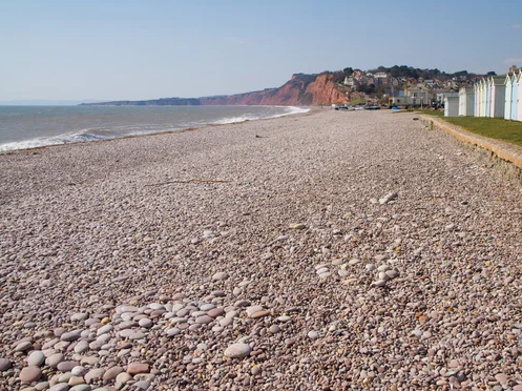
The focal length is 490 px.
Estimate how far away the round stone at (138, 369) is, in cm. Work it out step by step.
Endpoints: (126, 371), (149, 366)
True size ≈ 17.3 cm
Size in the image = √((149 - 126)² + (371 - 366)²) = 24 px
Distance from the camera = focal length × true size / size in the image = 490 × 17.3 / 24 = 353.2 cm
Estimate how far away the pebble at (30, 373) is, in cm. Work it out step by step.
Endpoints: (19, 374), (41, 374)
True size ≈ 15.8 cm
Size in the image = 41 - 19 = 22 px
Distance from the camera = focal length × true size / size in the image = 490 × 15.8 / 22 = 351.9 cm
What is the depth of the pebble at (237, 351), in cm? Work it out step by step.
Endpoints: (224, 351), (251, 350)
True size ≈ 20.2 cm
Size in the image = √((251 - 224)² + (351 - 350)²) = 27 px
Distance from the camera = focal length × true size / size in the image = 490 × 20.2 / 27 = 366.6 cm
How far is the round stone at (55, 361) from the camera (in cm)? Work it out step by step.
Endpoints: (47, 366), (61, 353)
True size ≈ 14.2 cm
Size in the image = √((61 - 47)² + (366 - 353)²) = 19 px
Distance from the camera = focal length × true size / size in the image = 490 × 14.2 / 19 = 366.2 cm
